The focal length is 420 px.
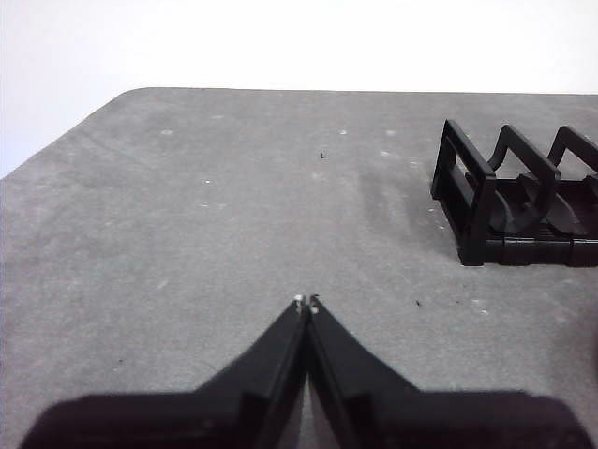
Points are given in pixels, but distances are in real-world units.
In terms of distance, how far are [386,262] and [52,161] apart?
15.78 inches

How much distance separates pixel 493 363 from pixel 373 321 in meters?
0.08

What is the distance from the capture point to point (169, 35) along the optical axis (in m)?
0.70

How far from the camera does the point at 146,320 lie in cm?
28.7

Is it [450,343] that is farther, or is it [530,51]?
[530,51]

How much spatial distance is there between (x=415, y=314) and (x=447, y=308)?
2.4 centimetres

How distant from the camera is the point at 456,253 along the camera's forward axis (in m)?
0.35

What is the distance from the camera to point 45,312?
0.29 meters

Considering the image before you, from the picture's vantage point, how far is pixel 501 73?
705mm

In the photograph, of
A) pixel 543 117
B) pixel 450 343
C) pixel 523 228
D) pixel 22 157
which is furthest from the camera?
pixel 22 157

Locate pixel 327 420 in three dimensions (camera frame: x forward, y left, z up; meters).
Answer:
(0.090, -0.006, -0.041)

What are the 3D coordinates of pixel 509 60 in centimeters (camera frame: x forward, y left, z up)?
(69.4, -34.4, 26.8)

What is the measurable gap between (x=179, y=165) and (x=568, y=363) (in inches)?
16.00

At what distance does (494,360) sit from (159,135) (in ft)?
1.55

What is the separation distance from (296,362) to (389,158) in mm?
426

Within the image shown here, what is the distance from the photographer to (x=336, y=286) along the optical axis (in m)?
0.32

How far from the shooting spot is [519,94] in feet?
2.31

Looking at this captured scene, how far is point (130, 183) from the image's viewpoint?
17.69 inches

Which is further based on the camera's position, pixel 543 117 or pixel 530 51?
pixel 530 51

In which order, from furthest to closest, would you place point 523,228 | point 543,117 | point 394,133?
point 543,117 > point 394,133 > point 523,228

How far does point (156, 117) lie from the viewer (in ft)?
2.04

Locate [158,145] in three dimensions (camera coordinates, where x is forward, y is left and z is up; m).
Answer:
(0.534, 0.174, 0.098)

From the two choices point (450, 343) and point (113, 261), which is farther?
point (113, 261)
